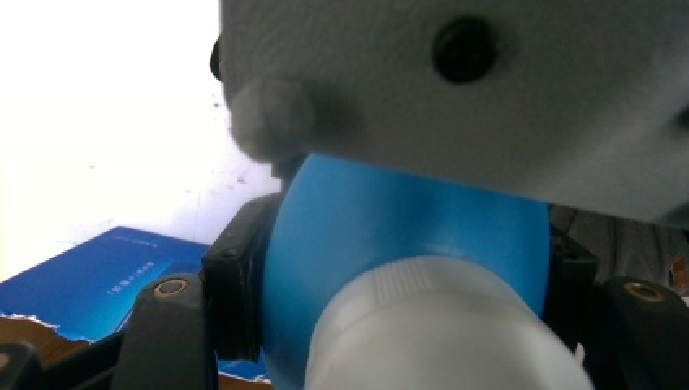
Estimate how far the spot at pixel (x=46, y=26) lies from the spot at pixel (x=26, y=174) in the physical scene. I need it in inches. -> My estimate is 6.0 in.
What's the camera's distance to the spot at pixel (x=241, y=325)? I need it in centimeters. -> Estimated at 7.7 cm.
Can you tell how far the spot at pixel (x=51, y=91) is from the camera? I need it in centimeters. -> 34.3 cm.
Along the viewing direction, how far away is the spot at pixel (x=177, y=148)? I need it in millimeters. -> Roughly 353 mm from the viewpoint.
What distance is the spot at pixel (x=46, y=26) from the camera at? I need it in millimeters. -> About 327 mm.
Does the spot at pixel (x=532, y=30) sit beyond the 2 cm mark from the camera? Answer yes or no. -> yes
